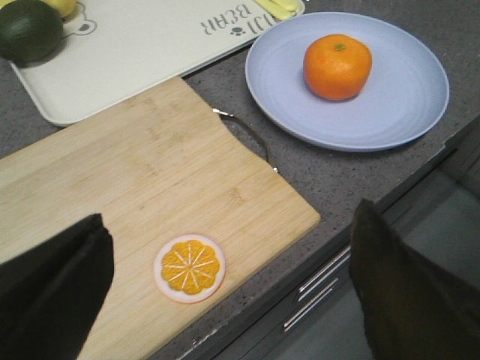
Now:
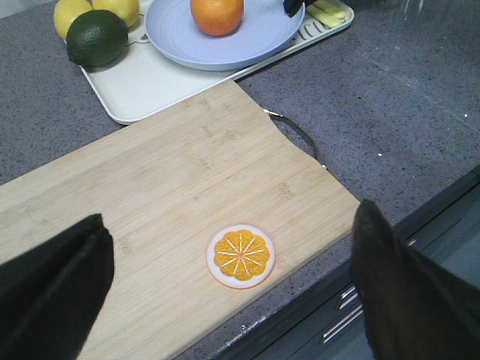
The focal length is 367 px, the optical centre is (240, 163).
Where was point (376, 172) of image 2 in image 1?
[326, 173]
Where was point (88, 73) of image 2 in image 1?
[20, 69]
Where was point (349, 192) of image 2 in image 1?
[300, 195]
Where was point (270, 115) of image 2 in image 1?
[220, 115]
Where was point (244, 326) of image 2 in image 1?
[194, 341]
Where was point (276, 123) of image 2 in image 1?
[226, 123]
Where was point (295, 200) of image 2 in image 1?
[246, 206]
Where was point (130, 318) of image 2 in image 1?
hidden
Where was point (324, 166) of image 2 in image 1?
[275, 169]
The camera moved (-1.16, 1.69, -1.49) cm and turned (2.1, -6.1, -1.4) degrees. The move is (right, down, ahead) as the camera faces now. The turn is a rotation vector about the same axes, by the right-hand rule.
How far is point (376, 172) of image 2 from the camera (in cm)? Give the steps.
Match in image 1: (326, 173)
Lens distortion: small
Without the rotation = (326, 173) rotated by (-2.1, 6.1, 1.4) degrees = (368, 190)
Shift in y = 190 - 172 = 18 px
Pixels from centre = 190 - 163 = 27 px
Depth = (focal length * move down - pixels from centre * move ahead) / shift = (367 * 1.69 - 27 * (-1.49)) / 18 = (620.23 - (-40.23)) / 18 = 660.46 / 18 = 36.7 cm
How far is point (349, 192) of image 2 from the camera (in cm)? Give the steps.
Match in image 1: (300, 195)
Lens distortion: small
Without the rotation = (300, 195) rotated by (-2.1, 6.1, 1.4) degrees = (340, 212)
Shift in y = 212 - 192 = 20 px
Pixels from centre = 212 - 163 = 49 px
Depth = (focal length * move down - pixels from centre * move ahead) / shift = (367 * 1.69 - 49 * (-1.49)) / 20 = (620.23 - (-73.01)) / 20 = 693.24 / 20 = 34.7 cm
